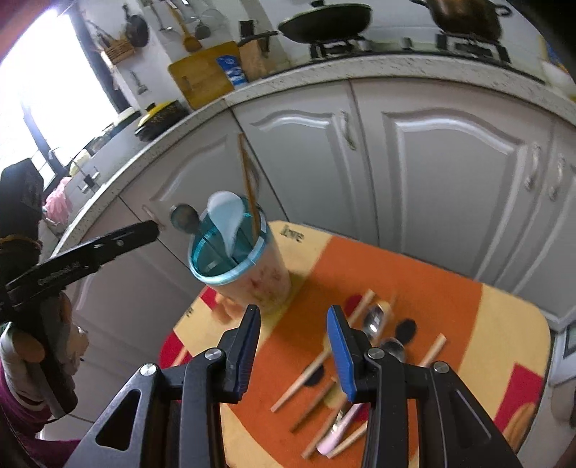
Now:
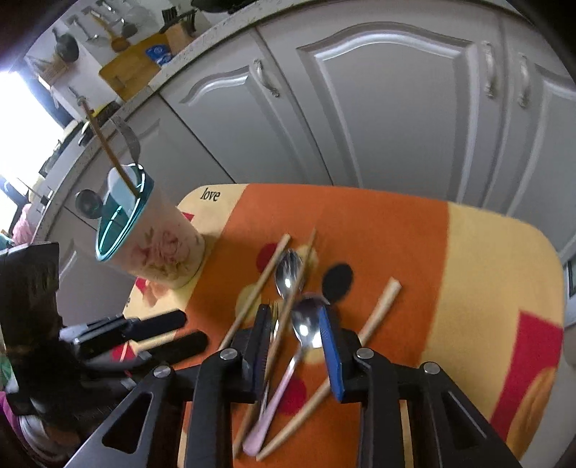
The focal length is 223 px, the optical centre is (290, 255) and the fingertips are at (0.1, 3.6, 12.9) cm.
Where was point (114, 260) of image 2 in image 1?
[223, 285]
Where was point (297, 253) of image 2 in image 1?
[381, 308]
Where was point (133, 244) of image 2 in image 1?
[248, 276]
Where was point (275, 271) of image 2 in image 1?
[363, 319]
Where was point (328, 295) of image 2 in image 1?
[400, 341]
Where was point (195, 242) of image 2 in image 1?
[286, 278]
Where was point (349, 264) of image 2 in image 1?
[413, 319]
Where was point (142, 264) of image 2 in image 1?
[247, 292]
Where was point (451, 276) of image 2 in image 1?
[476, 335]
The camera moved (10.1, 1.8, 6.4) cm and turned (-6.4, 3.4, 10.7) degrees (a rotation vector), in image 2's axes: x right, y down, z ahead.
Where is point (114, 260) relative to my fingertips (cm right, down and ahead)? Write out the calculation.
Match in image 1: (223, 285)
Lens distortion: too large to triangulate
Estimated depth ≈ 18.6 cm
Right of the camera ≈ -19.0 cm
Down from the camera ≈ 0.5 cm
Offset = (right, down, depth) − fingertips = (-19.0, 0.5, 18.6) − (0.1, 3.6, 12.9) = (-19.1, -3.1, 5.7) cm
Between the fingers? no
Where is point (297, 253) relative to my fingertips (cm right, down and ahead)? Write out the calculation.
Match in image 1: (381, 308)
Lens distortion: too large to triangulate
Estimated depth ≈ 20.6 cm
Right of the camera = (x − centre x) × depth ÷ focal length = (297 − 290) × 20.6 ÷ 223 = 0.6 cm
Down from the camera = (y − centre y) × depth ÷ focal length = (253 − 255) × 20.6 ÷ 223 = -0.2 cm
Offset = (right, down, depth) − fingertips = (0.6, -0.2, 20.6) − (0.1, 3.6, 12.9) = (0.5, -3.8, 7.7) cm
Between the fingers? no
